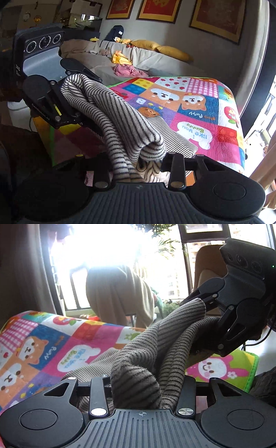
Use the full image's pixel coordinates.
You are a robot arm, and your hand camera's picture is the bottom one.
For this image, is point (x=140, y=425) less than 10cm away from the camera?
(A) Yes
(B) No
A
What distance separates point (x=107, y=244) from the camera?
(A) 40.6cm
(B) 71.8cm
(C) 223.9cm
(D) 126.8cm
C
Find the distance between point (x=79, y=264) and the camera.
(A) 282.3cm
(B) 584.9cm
A
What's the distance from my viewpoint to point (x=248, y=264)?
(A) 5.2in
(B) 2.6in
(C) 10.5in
A
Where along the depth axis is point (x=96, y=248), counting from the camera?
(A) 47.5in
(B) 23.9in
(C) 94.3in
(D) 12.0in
C
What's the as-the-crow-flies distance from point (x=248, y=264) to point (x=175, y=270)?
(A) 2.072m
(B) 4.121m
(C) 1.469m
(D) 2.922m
A
